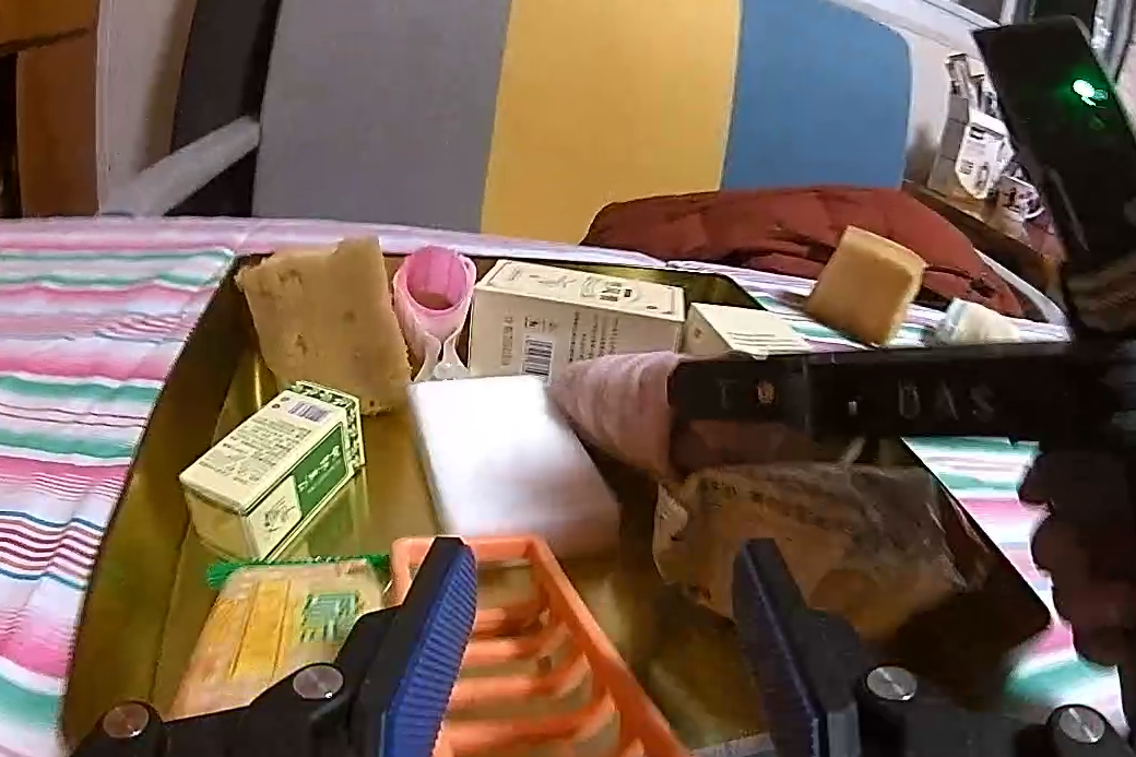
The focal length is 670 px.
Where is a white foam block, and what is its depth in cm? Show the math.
Location: (505, 461)
Edges: (429, 484), (587, 453)
Size in the image = √((587 - 429)² + (484 - 453)²) = 161 px
True size ≈ 6.1 cm
Depth = focal length × true size / size in the image = 670 × 6.1 / 161 = 25.4 cm
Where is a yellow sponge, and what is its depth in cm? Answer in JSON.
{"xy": [868, 284], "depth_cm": 46.5}
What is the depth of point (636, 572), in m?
0.235
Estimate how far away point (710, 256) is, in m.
0.632
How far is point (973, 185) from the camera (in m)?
1.352
